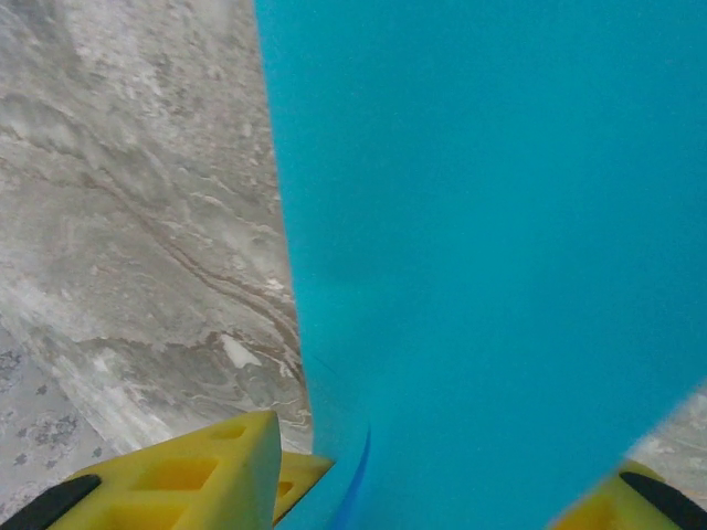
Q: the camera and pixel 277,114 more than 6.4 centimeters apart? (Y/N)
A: Y.
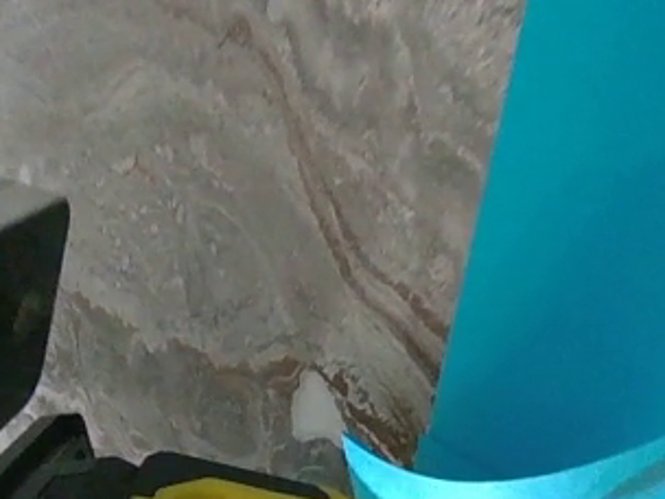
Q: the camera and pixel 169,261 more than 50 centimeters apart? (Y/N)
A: N.
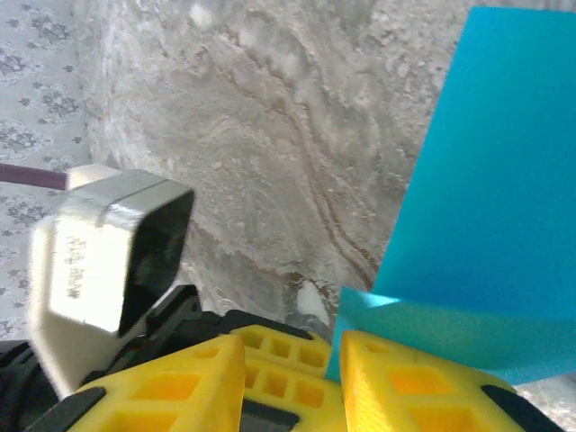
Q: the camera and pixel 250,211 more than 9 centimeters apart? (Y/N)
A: Y.
